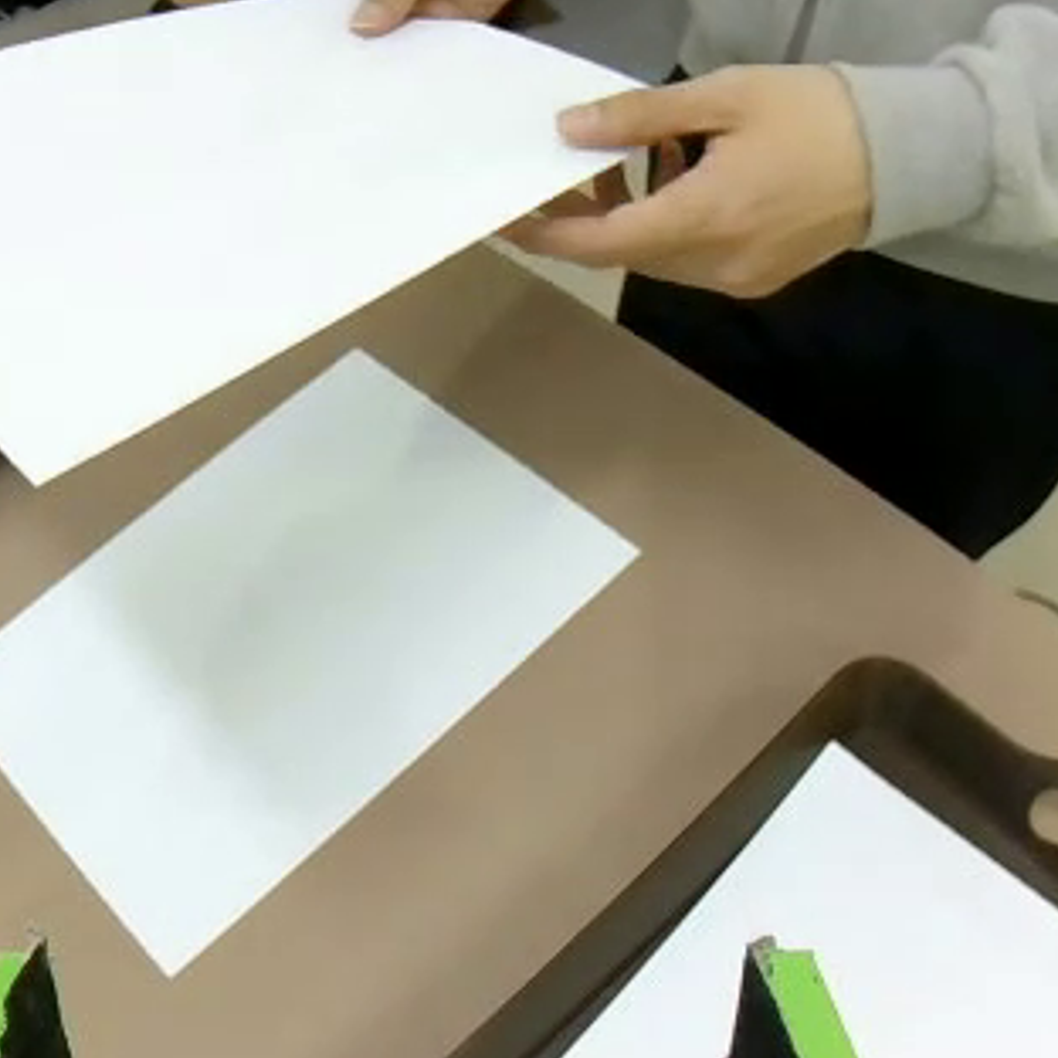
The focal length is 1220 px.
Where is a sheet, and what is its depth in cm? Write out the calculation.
Pixel: (303, 615)
Edge pixels: (54, 832), (486, 446)
Apparent span = √((486 - 54)² + (832 - 446)²) = 579 px
Physical span ≈ 29.0 cm
Depth = focal length · physical span / apparent span = 1220 · 29.0 / 579 = 61.1 cm
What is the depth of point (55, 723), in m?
0.580
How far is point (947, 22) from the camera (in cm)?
49.2
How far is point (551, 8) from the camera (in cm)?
233.2
